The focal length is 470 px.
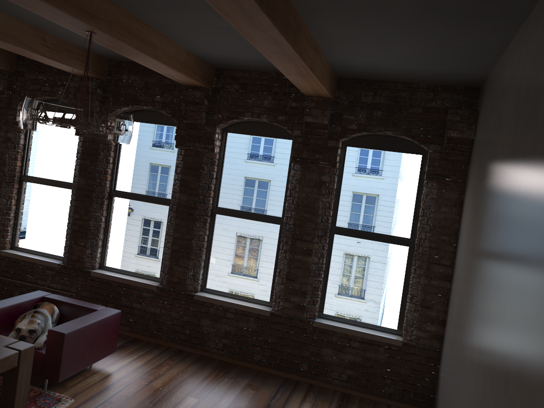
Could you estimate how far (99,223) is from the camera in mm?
6096

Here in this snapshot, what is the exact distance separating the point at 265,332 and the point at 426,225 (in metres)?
2.17

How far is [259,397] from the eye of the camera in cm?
472

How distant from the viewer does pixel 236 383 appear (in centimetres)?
495

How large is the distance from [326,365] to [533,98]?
3.76 meters

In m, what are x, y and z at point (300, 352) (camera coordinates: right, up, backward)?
(0.32, -1.90, -5.26)

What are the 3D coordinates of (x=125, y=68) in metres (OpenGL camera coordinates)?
(-1.84, 1.43, -5.92)

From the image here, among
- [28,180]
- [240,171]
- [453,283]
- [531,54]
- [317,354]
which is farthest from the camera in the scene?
[28,180]

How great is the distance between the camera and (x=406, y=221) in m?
5.16

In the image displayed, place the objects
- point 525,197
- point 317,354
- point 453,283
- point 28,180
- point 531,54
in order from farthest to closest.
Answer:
point 28,180, point 317,354, point 453,283, point 531,54, point 525,197

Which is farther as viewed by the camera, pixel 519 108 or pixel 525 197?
pixel 519 108

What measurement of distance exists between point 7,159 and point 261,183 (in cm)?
362

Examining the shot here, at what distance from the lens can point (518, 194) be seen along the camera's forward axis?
244 centimetres

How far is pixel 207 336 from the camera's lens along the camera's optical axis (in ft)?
18.3

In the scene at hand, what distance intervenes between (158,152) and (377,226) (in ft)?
9.46

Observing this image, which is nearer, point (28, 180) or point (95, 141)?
point (95, 141)

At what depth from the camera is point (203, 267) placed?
5748 millimetres

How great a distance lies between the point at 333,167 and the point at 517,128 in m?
2.62

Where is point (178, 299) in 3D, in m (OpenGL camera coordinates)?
(-1.13, -1.42, -5.69)

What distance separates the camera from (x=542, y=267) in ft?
6.08

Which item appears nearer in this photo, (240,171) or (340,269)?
(340,269)

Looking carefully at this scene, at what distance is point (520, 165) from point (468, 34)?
124 centimetres

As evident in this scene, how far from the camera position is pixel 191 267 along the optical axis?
5671 mm
